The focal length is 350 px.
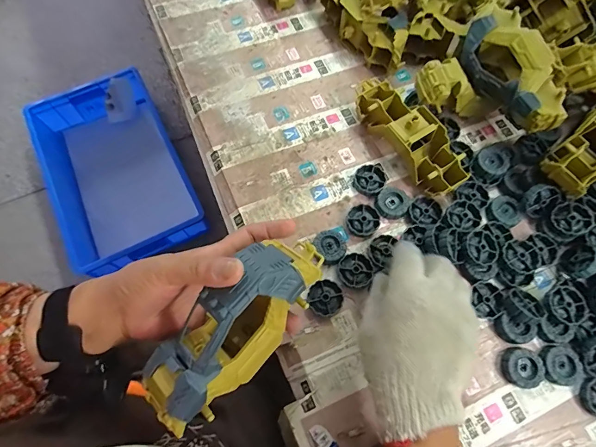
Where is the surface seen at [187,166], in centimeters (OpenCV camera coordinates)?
(-39.4, -20.2, 126.2)

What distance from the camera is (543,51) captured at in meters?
0.389

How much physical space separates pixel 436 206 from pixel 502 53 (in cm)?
20.8

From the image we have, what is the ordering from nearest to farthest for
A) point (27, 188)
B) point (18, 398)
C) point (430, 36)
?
point (18, 398) → point (430, 36) → point (27, 188)

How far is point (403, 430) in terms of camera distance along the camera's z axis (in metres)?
0.259

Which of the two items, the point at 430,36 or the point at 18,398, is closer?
the point at 18,398

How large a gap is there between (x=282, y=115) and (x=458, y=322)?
13.18 inches

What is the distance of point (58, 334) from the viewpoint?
286mm

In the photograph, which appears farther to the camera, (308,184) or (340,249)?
(308,184)

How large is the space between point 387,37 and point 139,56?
4.367 ft

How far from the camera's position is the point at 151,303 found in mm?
277

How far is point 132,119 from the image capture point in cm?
129.6

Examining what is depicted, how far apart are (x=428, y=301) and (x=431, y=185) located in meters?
0.174

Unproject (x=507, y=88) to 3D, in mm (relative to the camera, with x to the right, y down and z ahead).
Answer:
(239, -154, 404)

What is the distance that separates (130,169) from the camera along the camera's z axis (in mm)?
1245

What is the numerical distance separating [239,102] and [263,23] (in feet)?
0.519

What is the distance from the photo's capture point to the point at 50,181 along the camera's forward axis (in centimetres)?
122.3

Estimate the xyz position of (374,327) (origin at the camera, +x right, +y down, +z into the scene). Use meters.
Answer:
(0.066, 0.090, 0.305)

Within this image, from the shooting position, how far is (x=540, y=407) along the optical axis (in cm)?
35.9

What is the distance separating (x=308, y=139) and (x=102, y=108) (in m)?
1.124

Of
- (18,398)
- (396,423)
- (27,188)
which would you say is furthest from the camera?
(27,188)

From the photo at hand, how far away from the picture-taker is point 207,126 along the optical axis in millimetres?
479

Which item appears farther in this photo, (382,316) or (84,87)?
(84,87)
